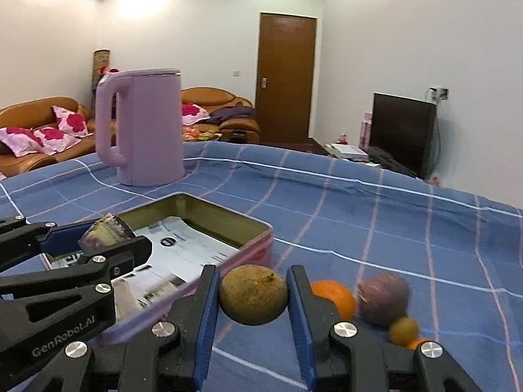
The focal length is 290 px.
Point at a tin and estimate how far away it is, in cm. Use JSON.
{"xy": [247, 245], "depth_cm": 25.6}
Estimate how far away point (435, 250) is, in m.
0.34
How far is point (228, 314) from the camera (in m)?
0.11
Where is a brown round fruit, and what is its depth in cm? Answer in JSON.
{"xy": [253, 294], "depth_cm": 10.2}
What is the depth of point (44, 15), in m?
2.41
